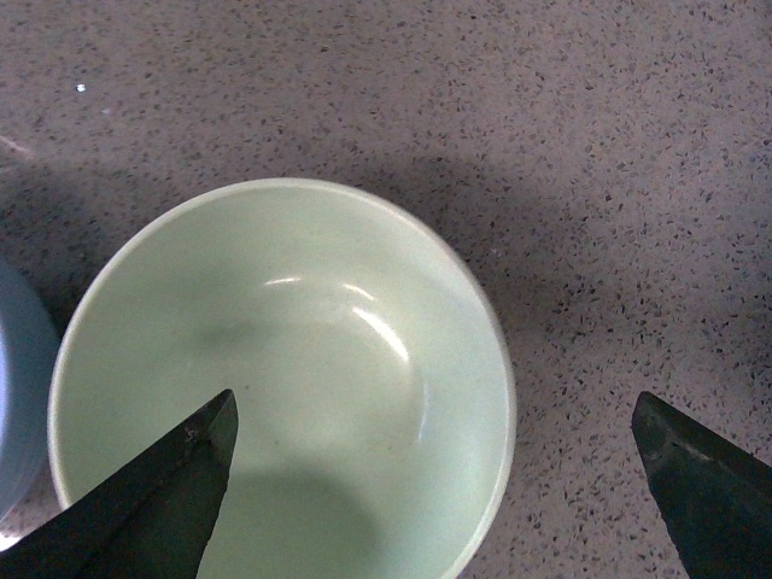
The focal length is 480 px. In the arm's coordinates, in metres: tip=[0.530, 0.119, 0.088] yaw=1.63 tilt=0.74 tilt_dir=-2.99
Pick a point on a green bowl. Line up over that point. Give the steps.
Green bowl: pixel (298, 294)
Going straight down, the gripper lands at: (423, 400)
Offset right in the picture ≈ -0.046 m
Offset up in the picture ≈ 0.037 m
Picture right, in the arm's axes = (cos(yaw), sin(yaw)) = (cos(1.63), sin(1.63)) = (-0.059, 0.998)
Picture up, in the arm's axes = (-sin(yaw), cos(yaw)) = (-0.998, -0.059)
Move = offset right · picture right + offset up · picture up = -0.046 · (-0.059, 0.998) + 0.037 · (-0.998, -0.059) = (-0.034, -0.048) m
Goal = tip + move = (0.530, 0.119) + (-0.034, -0.048) = (0.496, 0.071) m
Length of the move = √((-0.034)² + (-0.048)²) = 0.059 m
Lined up to begin with (within 0.02 m)? 0.059 ≥ 0.02, so no
